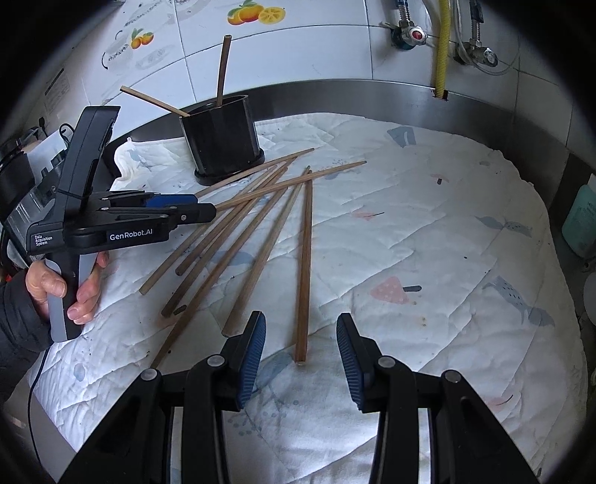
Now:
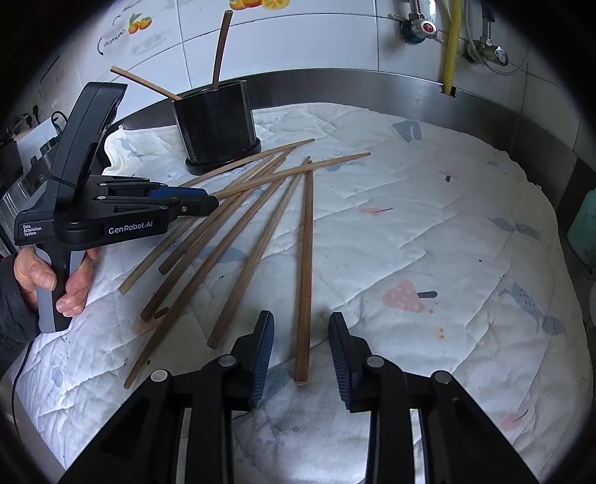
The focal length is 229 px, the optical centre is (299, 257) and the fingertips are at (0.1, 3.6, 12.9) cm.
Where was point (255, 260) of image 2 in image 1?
[262, 262]
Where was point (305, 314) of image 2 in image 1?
[304, 307]
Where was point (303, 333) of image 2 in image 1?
[303, 323]
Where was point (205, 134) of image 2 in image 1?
[212, 147]
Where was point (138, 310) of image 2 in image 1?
[158, 308]
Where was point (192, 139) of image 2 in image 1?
[200, 152]
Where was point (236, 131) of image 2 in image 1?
[241, 144]
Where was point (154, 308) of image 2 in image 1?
[173, 306]
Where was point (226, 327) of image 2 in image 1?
[238, 319]
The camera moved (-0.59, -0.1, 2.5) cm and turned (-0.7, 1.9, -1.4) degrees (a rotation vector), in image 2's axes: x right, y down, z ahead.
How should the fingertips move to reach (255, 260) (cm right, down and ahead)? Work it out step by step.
Match in image 1: (262, 262)
Lens distortion: small
With the camera's turn undone = (262, 262) rotated by (0.7, -1.9, 1.4) degrees = (254, 258)
Parallax in y = 258 - 260 = -2 px, too small to triangulate
Depth by eye: about 15.9 cm
Right of the camera = (x - centre x) * depth / focal length = (255 - 299) * 15.9 / 229 = -3.1 cm
Down from the camera = (y - centre y) * depth / focal length = (260 - 257) * 15.9 / 229 = 0.2 cm
Offset = (right, down, depth) - fingertips = (-3.1, 0.2, 15.9) - (0.1, 3.6, 12.9) = (-3.2, -3.4, 3.0) cm
Would the fingertips close on that exact spot? no
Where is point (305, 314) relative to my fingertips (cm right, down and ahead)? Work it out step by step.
Match in image 1: (304, 307)
Lens distortion: small
With the camera's turn undone = (304, 307) rotated by (0.7, -1.9, 1.4) degrees = (295, 304)
Parallax in x = 295 - 305 = -10 px
Pixels from centre = 295 - 299 = -4 px
Depth = (focal length * move right - pixels from centre * move ahead) / parallax = (229 * (-0.59) - (-4) * 2.5) / (-10) = (-135.11 - (-10)) / (-10) = -125.11 / (-10) = 12.5 cm
Right of the camera = (x - centre x) * depth / focal length = (305 - 299) * 12.5 / 229 = 0.3 cm
Down from the camera = (y - centre y) * depth / focal length = (314 - 257) * 12.5 / 229 = 3.1 cm
Offset = (right, down, depth) - fingertips = (0.3, 3.1, 12.5) - (0.1, 3.6, 12.9) = (0.2, -0.5, -0.4) cm
Would the fingertips close on that exact spot? yes
